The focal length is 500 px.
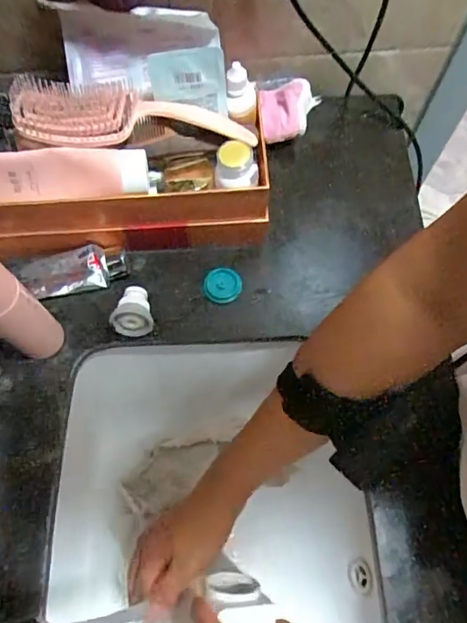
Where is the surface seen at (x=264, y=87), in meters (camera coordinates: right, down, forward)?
(0.037, -0.282, 0.627)

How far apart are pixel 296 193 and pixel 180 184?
164 mm

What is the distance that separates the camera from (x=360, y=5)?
1.975ft

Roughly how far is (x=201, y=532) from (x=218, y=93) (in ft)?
1.327

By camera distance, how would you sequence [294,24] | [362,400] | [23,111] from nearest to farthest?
[362,400] < [23,111] < [294,24]

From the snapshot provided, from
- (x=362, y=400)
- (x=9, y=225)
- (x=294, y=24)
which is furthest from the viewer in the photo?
(x=294, y=24)

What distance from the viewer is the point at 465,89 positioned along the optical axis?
661mm

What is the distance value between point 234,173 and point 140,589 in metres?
0.391

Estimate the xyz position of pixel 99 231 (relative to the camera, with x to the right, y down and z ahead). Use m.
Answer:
(-0.145, -0.086, 0.528)

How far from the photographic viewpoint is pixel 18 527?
466 mm

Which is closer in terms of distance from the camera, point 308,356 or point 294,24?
point 308,356

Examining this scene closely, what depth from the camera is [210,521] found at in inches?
16.82

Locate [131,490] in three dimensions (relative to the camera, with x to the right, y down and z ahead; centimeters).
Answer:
(-12.5, 21.7, 60.1)

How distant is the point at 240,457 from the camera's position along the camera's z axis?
43.1 centimetres

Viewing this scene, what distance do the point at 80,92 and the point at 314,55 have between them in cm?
30.2

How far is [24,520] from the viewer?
47.1cm

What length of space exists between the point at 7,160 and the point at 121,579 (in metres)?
0.473

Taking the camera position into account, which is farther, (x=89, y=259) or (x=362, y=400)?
(x=89, y=259)

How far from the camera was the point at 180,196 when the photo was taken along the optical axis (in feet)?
1.613

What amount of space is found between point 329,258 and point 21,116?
376 millimetres

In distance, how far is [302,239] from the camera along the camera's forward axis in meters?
0.620

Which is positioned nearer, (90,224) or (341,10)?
(90,224)

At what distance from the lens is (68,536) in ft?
1.819
